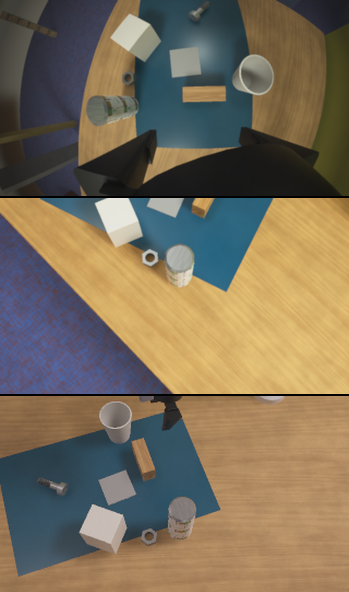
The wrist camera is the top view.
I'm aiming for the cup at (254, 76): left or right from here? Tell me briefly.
The answer is right.
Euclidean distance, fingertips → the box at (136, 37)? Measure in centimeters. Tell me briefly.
The gap is 21.8 centimeters.
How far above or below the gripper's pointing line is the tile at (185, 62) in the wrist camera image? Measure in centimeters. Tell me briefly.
Offset is 6.9 centimeters up.
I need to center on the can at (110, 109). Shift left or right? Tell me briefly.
My answer: left.
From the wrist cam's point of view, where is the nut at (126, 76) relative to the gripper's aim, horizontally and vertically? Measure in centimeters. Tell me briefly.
Jog 14.9 centimeters to the left and 3.6 centimeters up.
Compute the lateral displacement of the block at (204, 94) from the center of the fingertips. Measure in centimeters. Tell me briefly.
For the block at (204, 94): 3.4 centimeters to the right.
